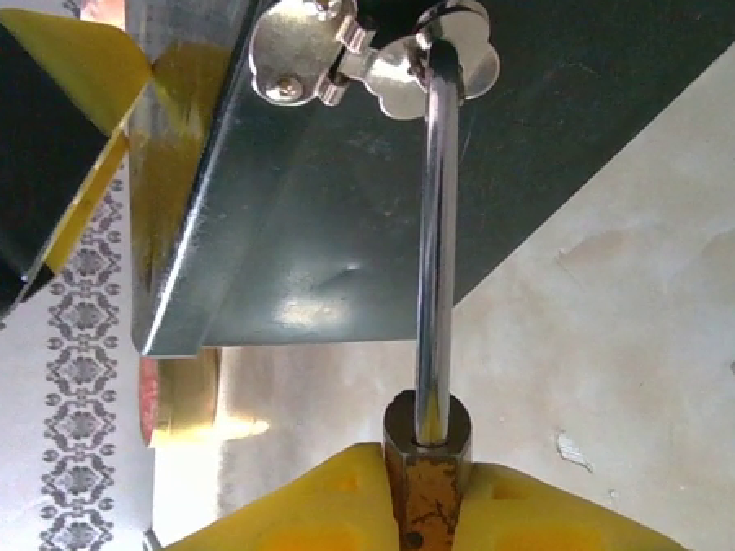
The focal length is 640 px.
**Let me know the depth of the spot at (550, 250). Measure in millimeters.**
About 155mm

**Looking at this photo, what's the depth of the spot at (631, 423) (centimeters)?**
About 13.2cm

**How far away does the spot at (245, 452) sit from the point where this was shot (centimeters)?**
About 39.0cm

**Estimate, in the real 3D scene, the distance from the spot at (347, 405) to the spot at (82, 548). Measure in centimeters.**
About 60.2cm

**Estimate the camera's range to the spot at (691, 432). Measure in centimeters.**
About 11.9cm

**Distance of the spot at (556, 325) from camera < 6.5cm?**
No

